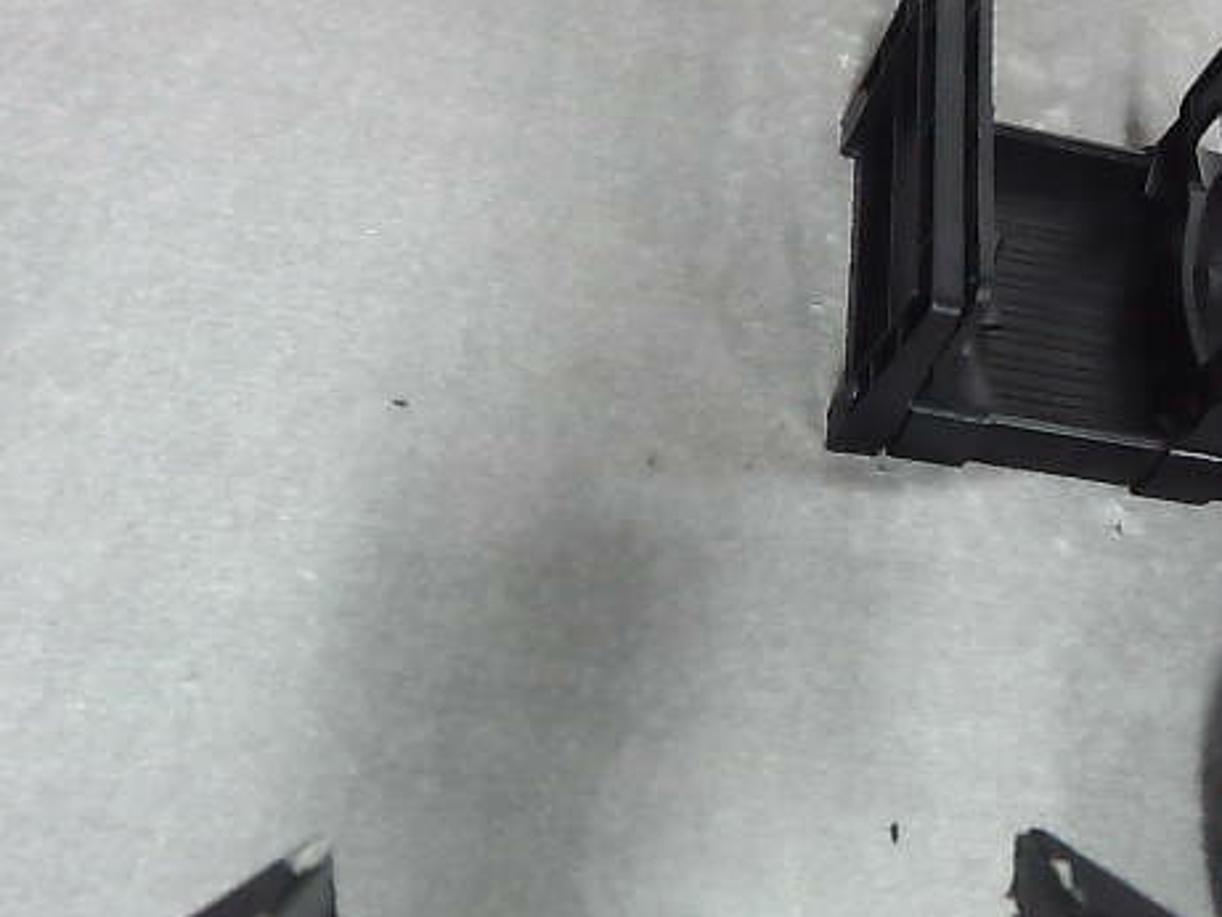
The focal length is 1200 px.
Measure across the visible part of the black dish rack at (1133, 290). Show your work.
Physical size ≈ 13.0 cm
Opposite edges: (1148, 493), (1215, 53)
Size in pixels = √((1215 − 1148)² + (493 − 53)²) = 445 px
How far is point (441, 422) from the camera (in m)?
0.341
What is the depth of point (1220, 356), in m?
0.339
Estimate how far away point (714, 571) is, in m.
0.343
